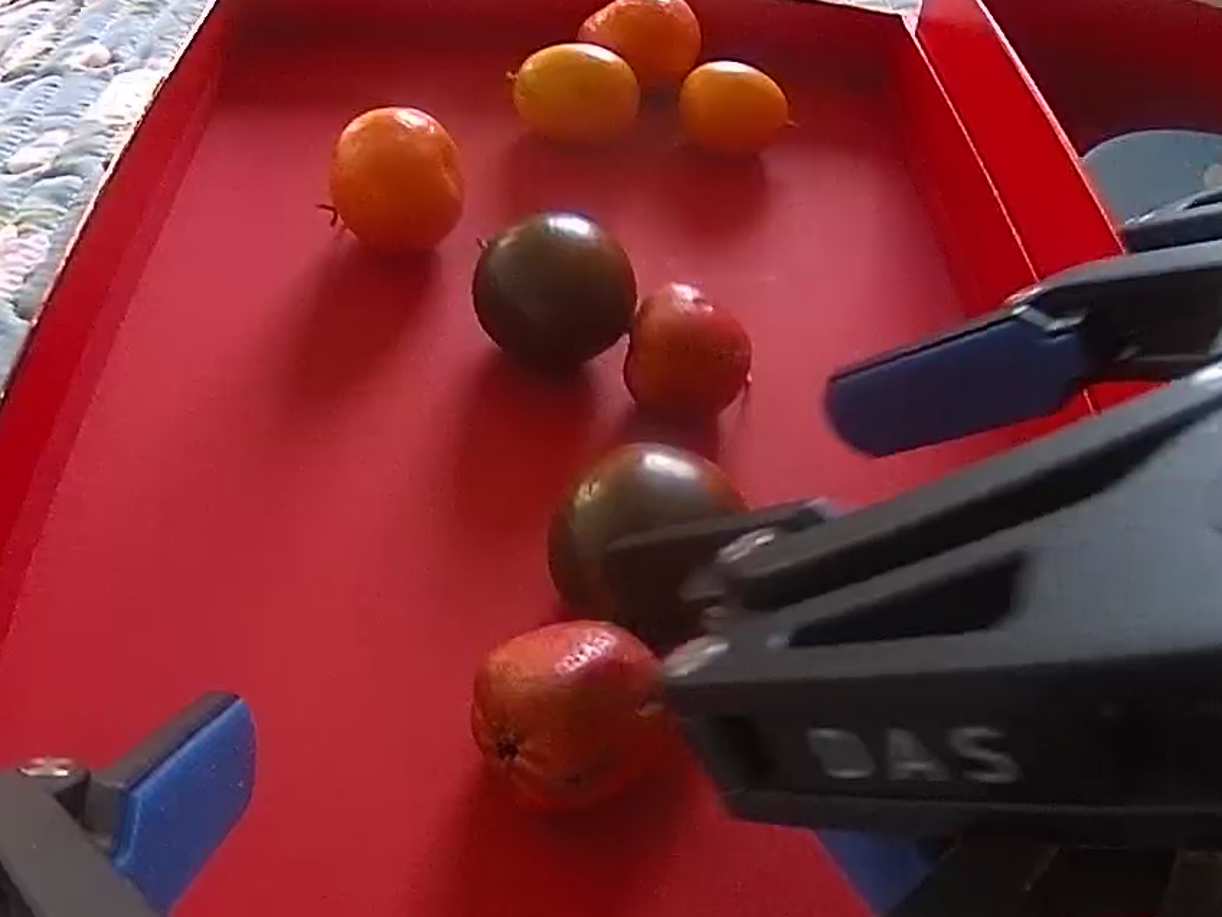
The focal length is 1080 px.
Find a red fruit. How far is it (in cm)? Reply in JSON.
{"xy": [689, 346], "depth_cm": 24.1}
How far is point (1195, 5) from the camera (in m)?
0.316
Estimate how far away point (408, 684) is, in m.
0.210
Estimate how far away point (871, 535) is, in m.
0.100
